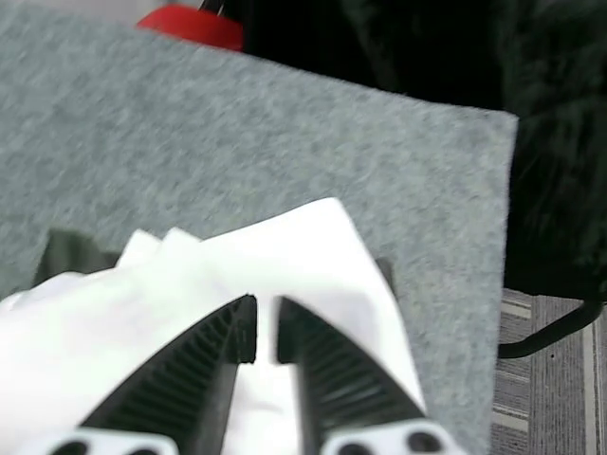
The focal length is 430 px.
The surface at column 487, row 384 and the surface at column 427, row 122 are 15.2 centimetres apart.
Measured from the camera, the surface at column 487, row 384 is 21.3 centimetres away.
Straight-line distance, the surface at column 97, row 241 to the surface at column 433, row 212: 18.4 centimetres.
In camera coordinates, the surface at column 97, row 241 has a depth of 22.7 centimetres.
The camera sees the surface at column 291, row 113 at a depth of 26.5 centimetres.
From the surface at column 363, row 180 to the surface at column 239, row 147 it is 7.6 centimetres.
